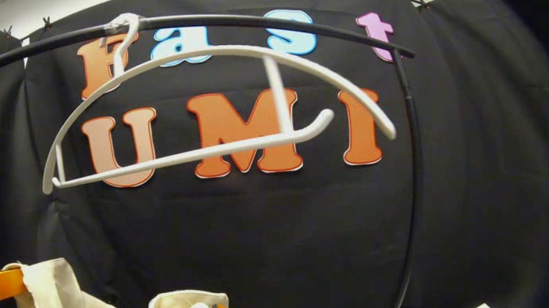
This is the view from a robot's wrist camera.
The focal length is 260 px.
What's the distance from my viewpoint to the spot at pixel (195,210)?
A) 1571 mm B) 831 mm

B

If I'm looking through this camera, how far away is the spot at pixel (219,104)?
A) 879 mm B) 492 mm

A

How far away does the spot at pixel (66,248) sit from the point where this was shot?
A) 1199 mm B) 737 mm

B

